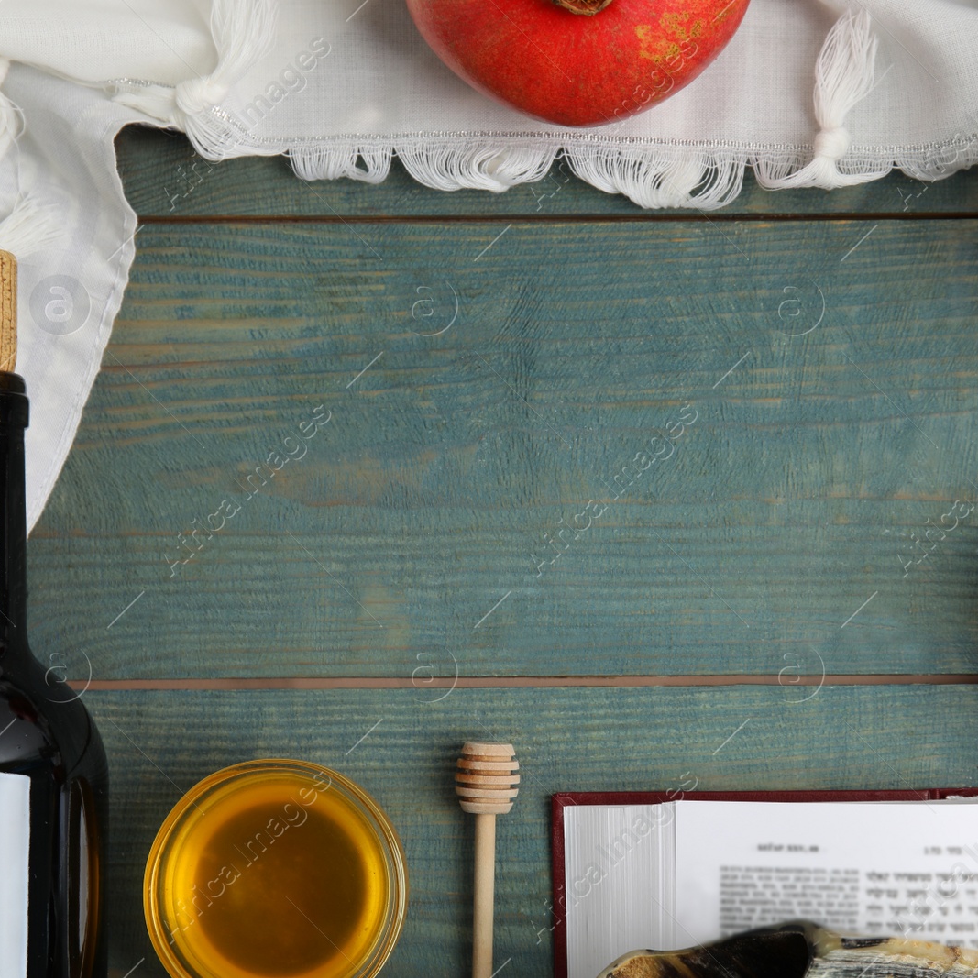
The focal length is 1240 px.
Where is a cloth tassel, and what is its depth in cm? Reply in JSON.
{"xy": [837, 103], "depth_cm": 35.6}
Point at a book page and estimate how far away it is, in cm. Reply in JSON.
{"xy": [854, 868], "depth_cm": 35.3}
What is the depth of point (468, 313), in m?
0.366
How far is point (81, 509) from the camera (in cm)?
36.4
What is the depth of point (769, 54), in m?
0.362
